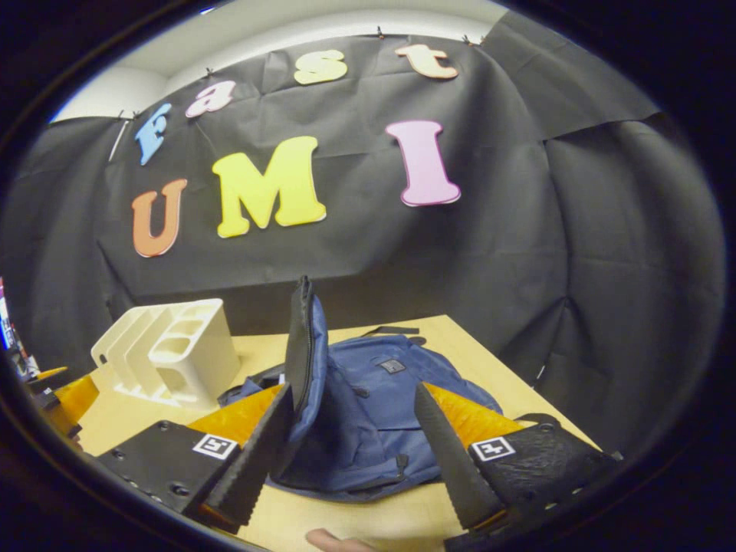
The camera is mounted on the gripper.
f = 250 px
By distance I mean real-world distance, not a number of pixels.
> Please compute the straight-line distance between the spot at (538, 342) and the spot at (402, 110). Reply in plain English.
roughly 36.7 inches
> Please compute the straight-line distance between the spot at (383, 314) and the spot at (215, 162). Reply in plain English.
roughly 31.4 inches
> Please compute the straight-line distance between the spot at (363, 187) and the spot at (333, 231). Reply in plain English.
roughly 6.2 inches
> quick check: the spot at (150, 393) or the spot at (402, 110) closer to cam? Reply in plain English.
The spot at (150, 393), I think.
